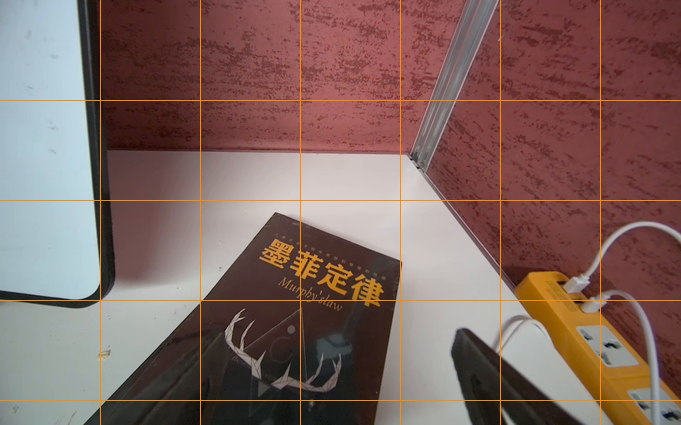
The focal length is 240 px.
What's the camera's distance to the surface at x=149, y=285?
0.225 meters.
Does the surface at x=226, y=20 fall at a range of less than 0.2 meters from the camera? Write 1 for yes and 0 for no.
0
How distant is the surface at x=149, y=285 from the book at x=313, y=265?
0.155 meters.
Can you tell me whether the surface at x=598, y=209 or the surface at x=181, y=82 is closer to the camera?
The surface at x=598, y=209.
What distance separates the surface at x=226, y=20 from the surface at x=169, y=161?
0.205 meters.
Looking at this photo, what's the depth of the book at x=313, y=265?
0.232 meters.
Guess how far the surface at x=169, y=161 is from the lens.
0.364 meters.
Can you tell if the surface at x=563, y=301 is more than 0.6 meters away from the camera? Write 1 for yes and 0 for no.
0
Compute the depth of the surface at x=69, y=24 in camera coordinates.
0.116 meters.
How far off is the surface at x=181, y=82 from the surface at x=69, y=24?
0.271 meters.
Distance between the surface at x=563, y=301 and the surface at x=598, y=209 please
0.098 meters.
